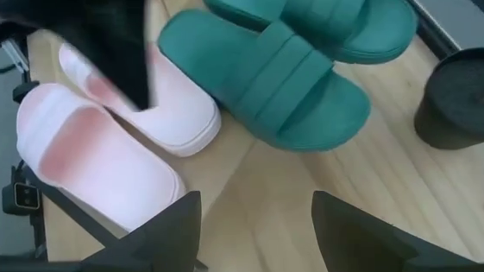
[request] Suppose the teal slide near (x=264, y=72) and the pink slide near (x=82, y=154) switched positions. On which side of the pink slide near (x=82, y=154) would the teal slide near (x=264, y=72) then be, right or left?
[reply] left
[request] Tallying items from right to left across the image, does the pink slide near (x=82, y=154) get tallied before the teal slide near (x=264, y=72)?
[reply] no
